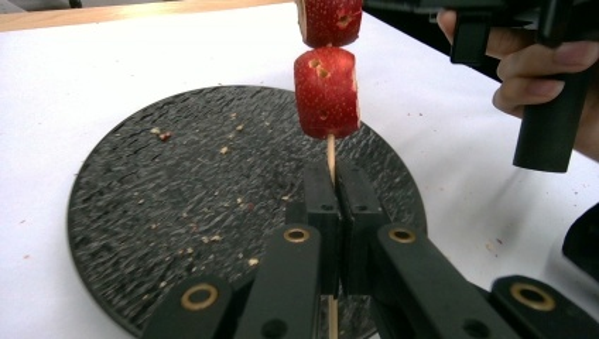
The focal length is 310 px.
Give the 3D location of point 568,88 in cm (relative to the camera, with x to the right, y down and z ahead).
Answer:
(13.0, -4.0, 14.7)

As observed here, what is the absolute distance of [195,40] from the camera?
0.349m

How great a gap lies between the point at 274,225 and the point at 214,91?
5.05 inches

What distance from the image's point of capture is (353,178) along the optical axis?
0.305 ft

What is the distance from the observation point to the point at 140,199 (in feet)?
0.572

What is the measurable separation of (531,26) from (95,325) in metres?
0.271

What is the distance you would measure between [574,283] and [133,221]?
283mm

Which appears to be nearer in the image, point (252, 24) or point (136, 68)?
point (136, 68)

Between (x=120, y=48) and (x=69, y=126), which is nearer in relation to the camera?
(x=69, y=126)

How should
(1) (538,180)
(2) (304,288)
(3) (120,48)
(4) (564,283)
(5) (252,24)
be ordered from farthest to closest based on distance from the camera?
(5) (252,24) > (3) (120,48) > (1) (538,180) > (4) (564,283) > (2) (304,288)

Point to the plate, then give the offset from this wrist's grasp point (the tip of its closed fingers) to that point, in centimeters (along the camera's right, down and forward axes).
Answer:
[175, 198], offset (-8.4, 1.0, 7.0)

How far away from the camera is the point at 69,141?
213 millimetres

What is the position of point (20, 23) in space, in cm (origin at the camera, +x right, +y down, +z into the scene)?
(-29.5, -15.5, 32.3)

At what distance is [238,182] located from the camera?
0.203 meters

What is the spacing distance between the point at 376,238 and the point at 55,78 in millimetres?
305

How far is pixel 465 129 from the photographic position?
1.051 ft

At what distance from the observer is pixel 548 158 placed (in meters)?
0.155

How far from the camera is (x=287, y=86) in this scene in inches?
12.41
